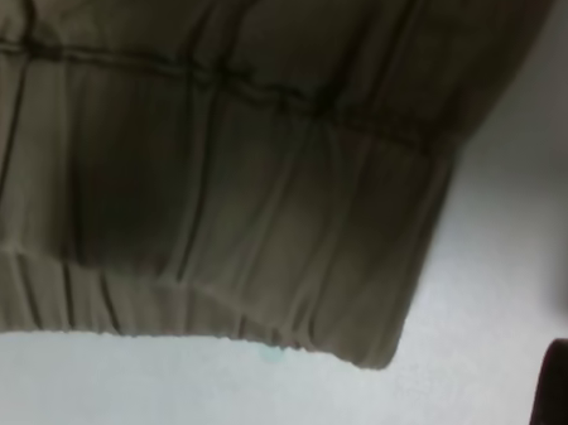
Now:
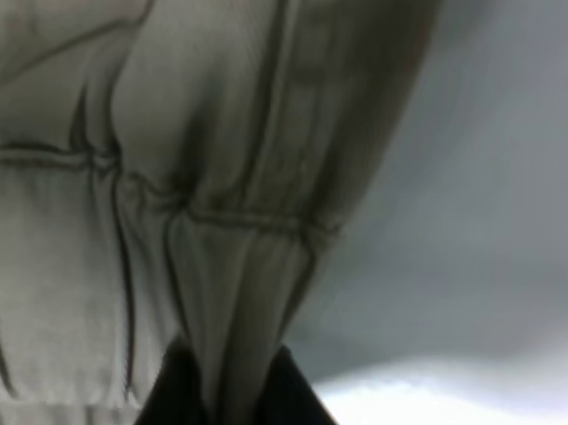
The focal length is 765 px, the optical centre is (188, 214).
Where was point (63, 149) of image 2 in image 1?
[171, 61]
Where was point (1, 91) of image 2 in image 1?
[125, 4]
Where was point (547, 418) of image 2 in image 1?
[546, 331]
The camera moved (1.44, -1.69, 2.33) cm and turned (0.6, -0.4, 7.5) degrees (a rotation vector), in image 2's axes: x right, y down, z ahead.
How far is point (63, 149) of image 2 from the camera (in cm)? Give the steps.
Same point in image 1: (171, 61)
Lens distortion: small
With the camera's turn undone = (171, 61) rotated by (-0.6, 0.4, -7.5) degrees = (157, 72)
Parallax in x = 157 - 63 = 94 px
Pixels from centre = 157 - 188 = -31 px
Depth = (focal length * move right - pixels from centre * move ahead) / parallax = (765 * 1.44 - (-31) * 2.33) / 94 = (1101.6 - (-72.23)) / 94 = 1173.83 / 94 = 12.5 cm
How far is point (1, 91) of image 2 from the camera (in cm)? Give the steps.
Same point in image 1: (125, 4)
Lens distortion: small
With the camera's turn undone = (125, 4) rotated by (-0.6, 0.4, -7.5) degrees = (104, 22)
Parallax in x = 104 - 1 = 103 px
Pixels from centre = 104 - 188 = -84 px
Depth = (focal length * move right - pixels from centre * move ahead) / parallax = (765 * 1.44 - (-84) * 2.33) / 103 = (1101.6 - (-195.72)) / 103 = 1297.32 / 103 = 12.6 cm
